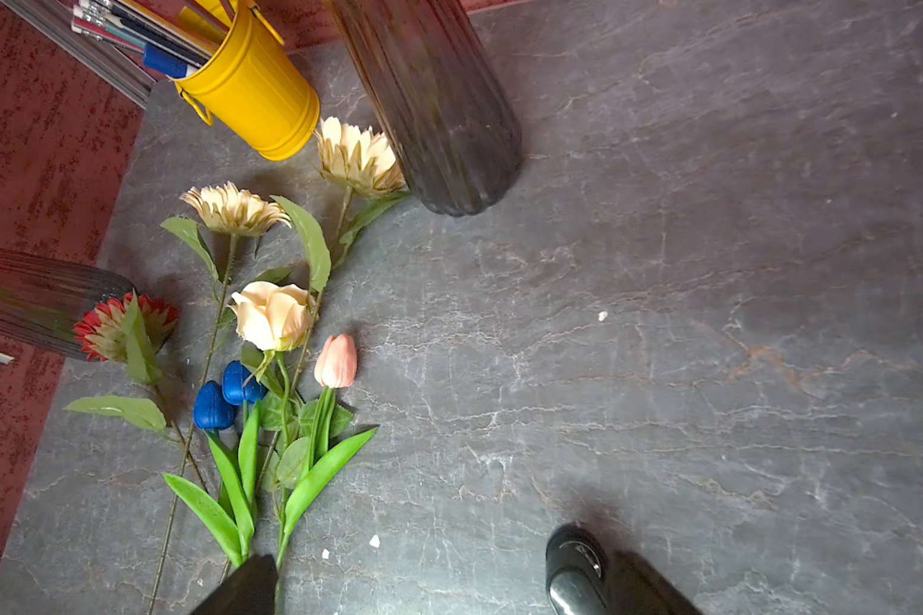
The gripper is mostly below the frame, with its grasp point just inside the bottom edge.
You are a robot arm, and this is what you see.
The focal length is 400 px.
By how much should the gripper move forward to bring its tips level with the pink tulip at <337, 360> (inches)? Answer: 9.3 inches
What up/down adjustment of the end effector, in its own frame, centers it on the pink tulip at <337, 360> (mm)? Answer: Down by 69 millimetres
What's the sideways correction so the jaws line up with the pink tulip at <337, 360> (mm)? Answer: Left by 85 millimetres
